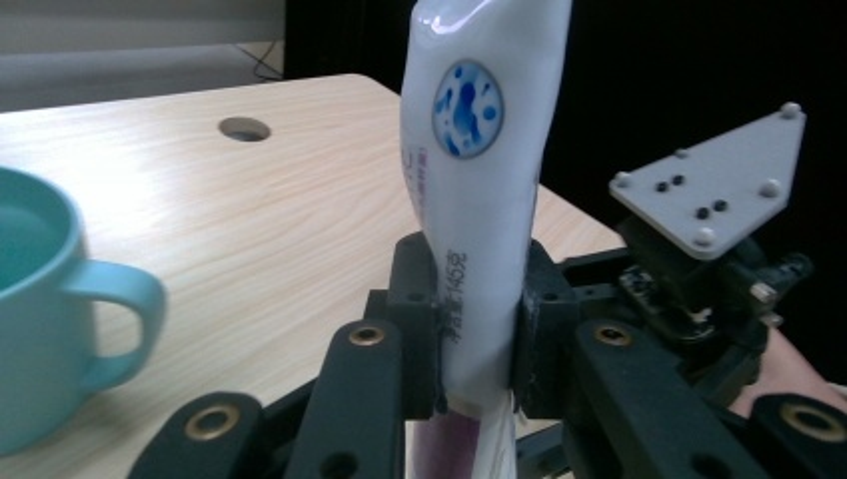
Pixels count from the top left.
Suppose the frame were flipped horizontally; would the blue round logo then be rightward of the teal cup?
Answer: No
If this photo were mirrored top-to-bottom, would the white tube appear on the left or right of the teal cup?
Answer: Right
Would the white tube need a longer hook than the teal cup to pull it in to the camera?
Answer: No
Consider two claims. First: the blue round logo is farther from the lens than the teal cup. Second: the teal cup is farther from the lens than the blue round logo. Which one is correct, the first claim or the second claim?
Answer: The second claim
